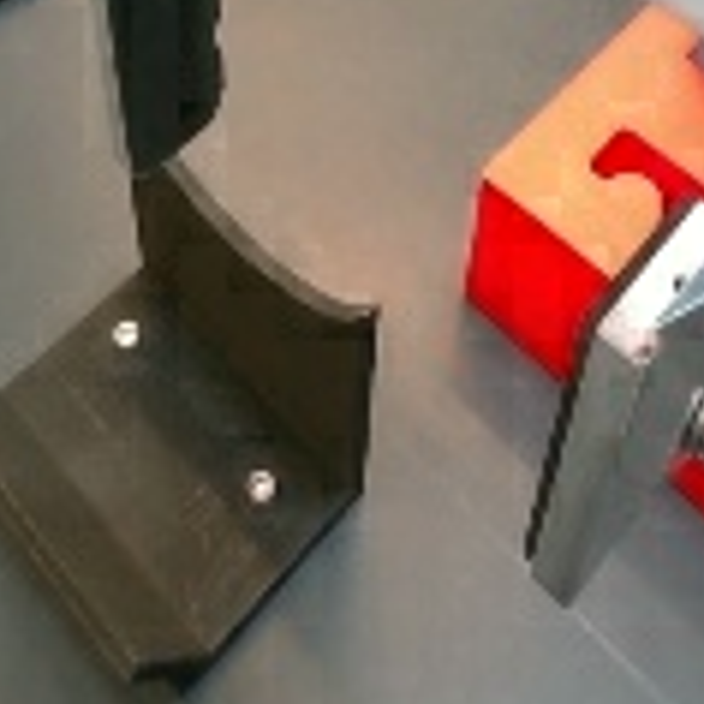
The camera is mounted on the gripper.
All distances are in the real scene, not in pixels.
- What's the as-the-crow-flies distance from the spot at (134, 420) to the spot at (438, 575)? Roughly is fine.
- ~5 in
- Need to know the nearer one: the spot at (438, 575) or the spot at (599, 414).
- The spot at (599, 414) is nearer the lens.
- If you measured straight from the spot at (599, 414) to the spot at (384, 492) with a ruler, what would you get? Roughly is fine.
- About 9 in.
